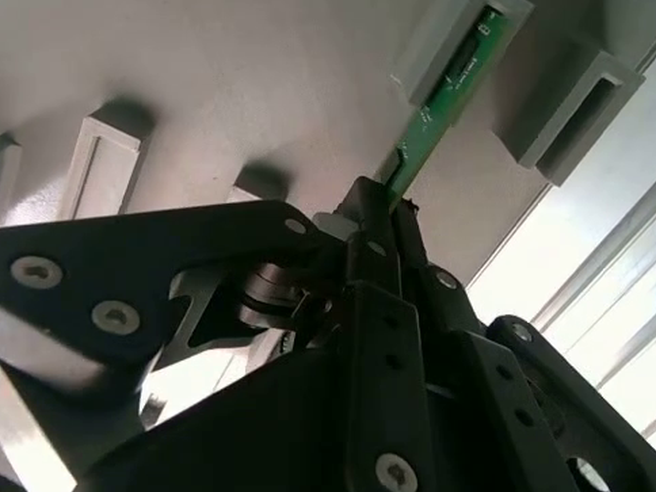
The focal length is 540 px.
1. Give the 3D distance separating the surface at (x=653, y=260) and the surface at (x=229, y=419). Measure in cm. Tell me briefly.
About 18.0 centimetres apart.
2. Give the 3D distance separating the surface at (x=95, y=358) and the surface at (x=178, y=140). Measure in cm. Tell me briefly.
About 11.4 centimetres apart.
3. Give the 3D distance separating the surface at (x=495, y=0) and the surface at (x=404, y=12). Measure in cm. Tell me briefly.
About 3.1 centimetres apart.
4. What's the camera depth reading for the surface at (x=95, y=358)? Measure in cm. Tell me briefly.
Its depth is about 6.9 centimetres.
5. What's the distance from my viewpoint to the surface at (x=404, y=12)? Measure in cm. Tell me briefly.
Looks like 14.9 centimetres.
